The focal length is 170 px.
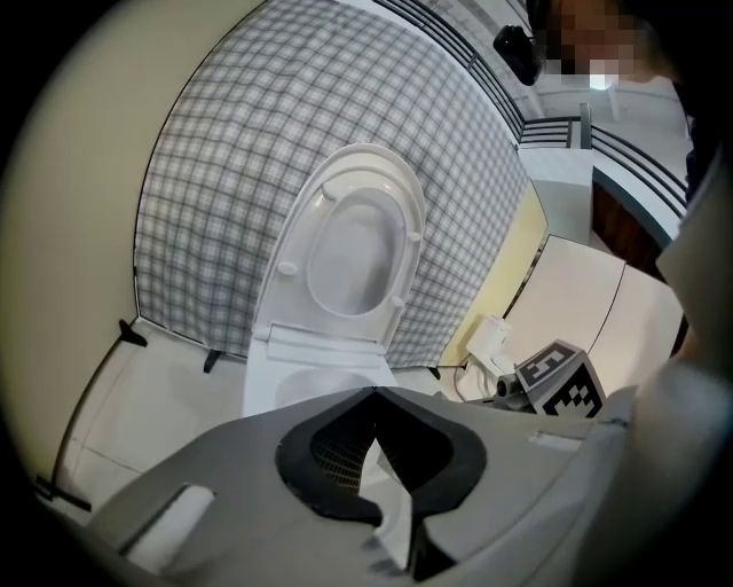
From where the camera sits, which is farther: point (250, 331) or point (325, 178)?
point (250, 331)

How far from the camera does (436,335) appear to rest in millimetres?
1125

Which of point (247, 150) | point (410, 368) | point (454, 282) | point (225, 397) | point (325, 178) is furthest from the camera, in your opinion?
point (410, 368)

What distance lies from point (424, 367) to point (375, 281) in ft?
3.887

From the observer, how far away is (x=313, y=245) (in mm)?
343

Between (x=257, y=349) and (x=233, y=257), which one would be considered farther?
(x=233, y=257)

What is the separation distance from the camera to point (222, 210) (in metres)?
0.451

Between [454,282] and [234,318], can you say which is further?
[454,282]

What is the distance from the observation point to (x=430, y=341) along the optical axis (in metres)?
1.118

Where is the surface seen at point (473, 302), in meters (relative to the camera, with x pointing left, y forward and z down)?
(-0.755, 1.141, 0.056)

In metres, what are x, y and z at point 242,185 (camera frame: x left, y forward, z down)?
(0.421, 0.441, -0.363)

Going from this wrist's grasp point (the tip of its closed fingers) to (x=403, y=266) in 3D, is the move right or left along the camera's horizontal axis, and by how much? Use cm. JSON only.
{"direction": "right", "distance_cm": 8.5}

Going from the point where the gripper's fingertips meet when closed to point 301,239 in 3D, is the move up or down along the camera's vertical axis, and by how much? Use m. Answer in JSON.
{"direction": "up", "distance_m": 0.167}

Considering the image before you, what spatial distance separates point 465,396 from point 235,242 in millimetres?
1701

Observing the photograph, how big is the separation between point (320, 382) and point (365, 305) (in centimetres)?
23.5

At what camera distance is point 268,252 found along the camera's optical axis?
22.08 inches

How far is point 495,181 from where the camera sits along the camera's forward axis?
0.777 m

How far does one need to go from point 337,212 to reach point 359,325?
0.967 ft

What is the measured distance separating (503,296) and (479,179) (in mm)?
1043

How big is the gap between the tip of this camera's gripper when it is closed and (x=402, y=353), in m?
1.024

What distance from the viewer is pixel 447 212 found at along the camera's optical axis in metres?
0.743

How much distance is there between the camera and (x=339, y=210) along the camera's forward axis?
15.67 inches

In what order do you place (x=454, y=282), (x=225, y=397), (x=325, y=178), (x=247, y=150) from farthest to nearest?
(x=454, y=282)
(x=225, y=397)
(x=247, y=150)
(x=325, y=178)

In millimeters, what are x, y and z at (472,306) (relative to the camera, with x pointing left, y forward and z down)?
(-758, 1160, 91)

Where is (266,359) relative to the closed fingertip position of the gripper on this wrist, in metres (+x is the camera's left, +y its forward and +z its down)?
(0.222, 0.207, 0.082)

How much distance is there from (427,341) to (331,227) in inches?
38.61

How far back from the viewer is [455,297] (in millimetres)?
1030
